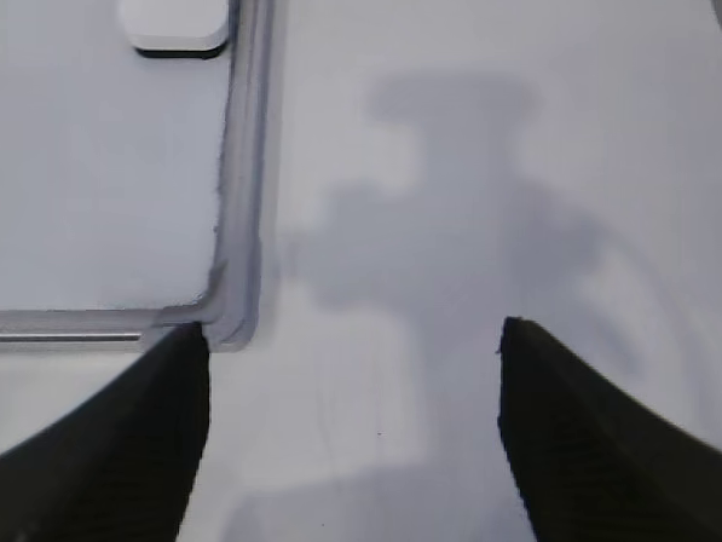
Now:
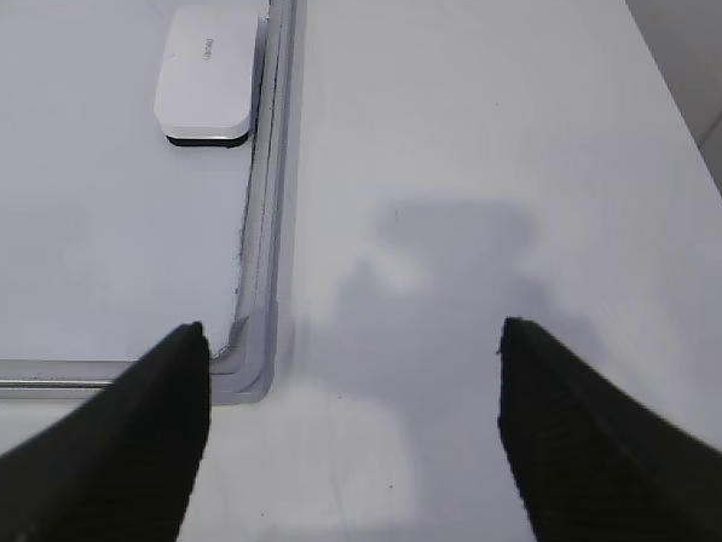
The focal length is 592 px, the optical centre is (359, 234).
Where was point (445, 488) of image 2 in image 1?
[438, 438]
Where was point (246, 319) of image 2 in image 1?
[226, 264]
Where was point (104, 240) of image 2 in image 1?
[68, 170]
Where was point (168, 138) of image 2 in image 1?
[136, 49]
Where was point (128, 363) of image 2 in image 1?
[101, 310]
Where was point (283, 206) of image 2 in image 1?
[266, 129]
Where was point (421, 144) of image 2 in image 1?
[422, 54]
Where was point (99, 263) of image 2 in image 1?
[64, 197]
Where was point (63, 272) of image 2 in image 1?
[25, 208]
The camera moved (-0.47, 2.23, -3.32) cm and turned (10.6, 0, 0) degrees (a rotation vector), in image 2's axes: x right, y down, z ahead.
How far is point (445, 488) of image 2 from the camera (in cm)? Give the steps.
Match in image 1: (438, 438)
Lens distortion: small
Without the rotation = (438, 438) rotated by (-10.6, 0, 0) degrees = (445, 570)
Disparity in y = 570 − 488 = 82 px
Pixels from centre = 570 − 234 = 336 px
Depth = (focal length × move down − pixels from centre × move ahead) ÷ disparity = (592 × 2.23 − 336 × (-3.32)) ÷ 82 = (1320.16 − (-1115.52)) ÷ 82 = 2435.68 ÷ 82 = 29.7 cm
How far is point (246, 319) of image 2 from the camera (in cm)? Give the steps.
Match in image 1: (226, 264)
Lens distortion: small
Without the rotation = (226, 264) rotated by (-10.6, 0, 0) degrees = (222, 376)
Disparity in y = 376 − 319 = 57 px
Pixels from centre = 376 − 234 = 142 px
Depth = (focal length × move down − pixels from centre × move ahead) ÷ disparity = (592 × 2.23 − 142 × (-3.32)) ÷ 57 = (1320.16 − (-471.44)) ÷ 57 = 1791.6 ÷ 57 = 31.4 cm
